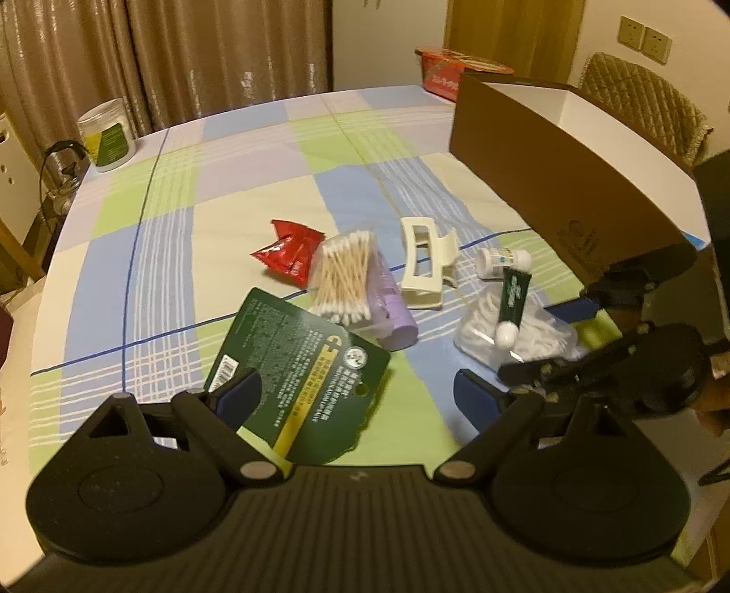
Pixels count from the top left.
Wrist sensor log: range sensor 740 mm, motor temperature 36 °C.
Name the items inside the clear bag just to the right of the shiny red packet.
Cotton swabs.
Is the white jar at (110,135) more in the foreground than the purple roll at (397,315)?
no
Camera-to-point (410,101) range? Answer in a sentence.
The depth is 55.3 centimetres.
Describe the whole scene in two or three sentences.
A table with a checked cloth in blue, green and white holds a scatter of small items, including a dark green package, a shiny red packet and a bag of cotton swabs. A large brown box with a white interior stands on the right, and a black gripper reaches in from the bottom edge. Brown curtains hang in the background, and a quilted chair back shows at the upper right.
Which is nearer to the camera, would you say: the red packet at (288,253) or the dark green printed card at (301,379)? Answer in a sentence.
The dark green printed card is in front.
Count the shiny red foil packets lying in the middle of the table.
There is one shiny red foil packet.
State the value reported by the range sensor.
The range sensor reports 740 mm.
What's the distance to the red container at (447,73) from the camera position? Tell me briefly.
Estimated at 51.5 centimetres.
